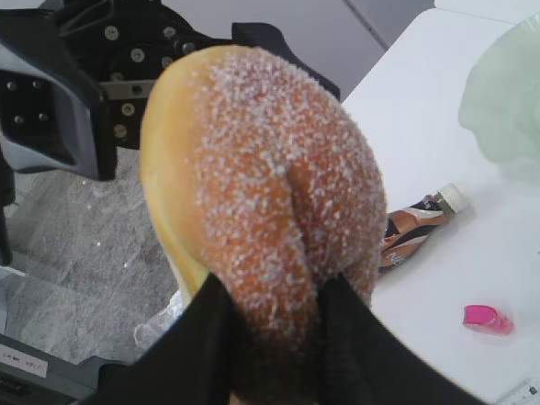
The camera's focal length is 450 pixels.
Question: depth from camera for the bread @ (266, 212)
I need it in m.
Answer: 0.093

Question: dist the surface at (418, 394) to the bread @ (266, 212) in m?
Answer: 0.043

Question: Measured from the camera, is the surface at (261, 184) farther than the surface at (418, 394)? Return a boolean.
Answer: True

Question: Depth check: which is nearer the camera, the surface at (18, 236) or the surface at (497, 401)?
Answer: surface at (497, 401)

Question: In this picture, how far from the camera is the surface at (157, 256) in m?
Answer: 2.431

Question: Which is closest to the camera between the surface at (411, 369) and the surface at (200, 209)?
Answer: surface at (411, 369)

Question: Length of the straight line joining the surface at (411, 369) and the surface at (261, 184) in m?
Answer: 0.045

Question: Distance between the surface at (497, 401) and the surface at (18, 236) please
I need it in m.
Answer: 4.820

